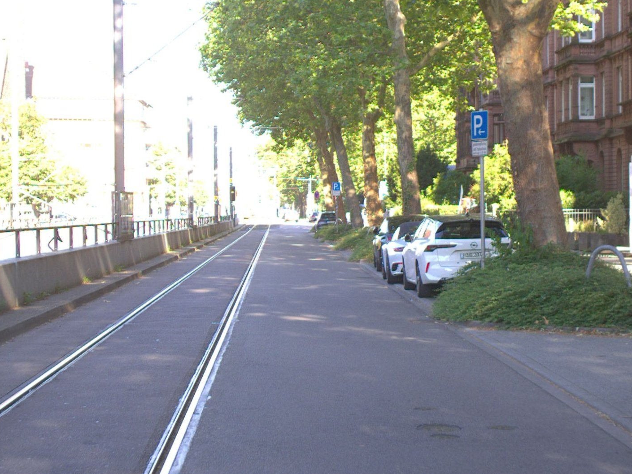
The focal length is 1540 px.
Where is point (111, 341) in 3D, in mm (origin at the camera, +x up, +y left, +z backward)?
(-1189, 2335, -17509)

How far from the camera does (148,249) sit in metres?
39.9

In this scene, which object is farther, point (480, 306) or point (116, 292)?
point (116, 292)

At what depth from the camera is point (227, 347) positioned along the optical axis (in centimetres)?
1699

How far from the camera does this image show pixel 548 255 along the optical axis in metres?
22.8

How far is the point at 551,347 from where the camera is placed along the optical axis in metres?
16.9

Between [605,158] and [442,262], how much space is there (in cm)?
5274

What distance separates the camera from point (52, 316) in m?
20.5

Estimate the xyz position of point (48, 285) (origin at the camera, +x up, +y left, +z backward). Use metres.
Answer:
(-0.74, 4.11, -23.55)

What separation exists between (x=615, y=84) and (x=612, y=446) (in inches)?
2627

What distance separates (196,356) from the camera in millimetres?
15585

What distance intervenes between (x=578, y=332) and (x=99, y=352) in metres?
5.80

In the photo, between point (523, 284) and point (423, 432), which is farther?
point (523, 284)

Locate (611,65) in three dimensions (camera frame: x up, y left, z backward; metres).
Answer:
(8.34, -14.41, -75.22)

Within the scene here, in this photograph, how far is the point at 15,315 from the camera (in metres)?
19.4

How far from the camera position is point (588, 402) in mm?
12319

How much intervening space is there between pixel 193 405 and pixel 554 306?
27.4 ft

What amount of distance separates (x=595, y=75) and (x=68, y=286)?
5368cm

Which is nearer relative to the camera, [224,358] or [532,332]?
[224,358]

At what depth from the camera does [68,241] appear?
26923 mm

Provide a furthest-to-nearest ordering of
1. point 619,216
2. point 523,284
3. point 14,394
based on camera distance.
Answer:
point 619,216 > point 523,284 > point 14,394

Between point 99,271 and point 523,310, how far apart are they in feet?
40.3

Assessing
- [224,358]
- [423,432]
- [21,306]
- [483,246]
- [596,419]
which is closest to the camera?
[423,432]
